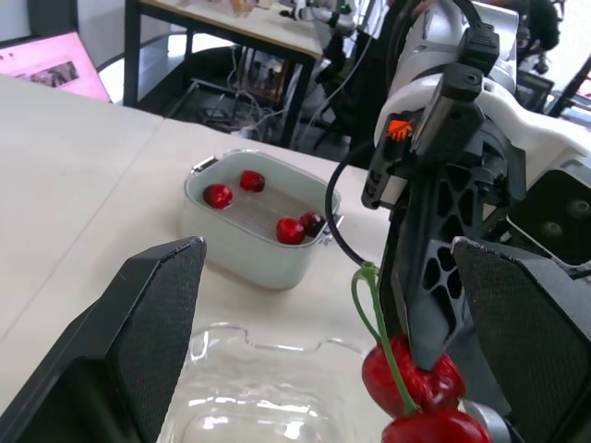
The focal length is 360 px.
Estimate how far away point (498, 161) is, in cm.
13.8
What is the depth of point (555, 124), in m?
0.14
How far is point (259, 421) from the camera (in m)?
0.27
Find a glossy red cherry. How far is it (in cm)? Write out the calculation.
Pixel: (251, 180)
Edge pixels: (240, 180), (264, 180)
Apparent size = 264 − 240 = 24 px
Actual size ≈ 3.0 cm
Distance = focal length × actual size ÷ apparent size = 360 × 3.0 ÷ 24 = 45.0 cm
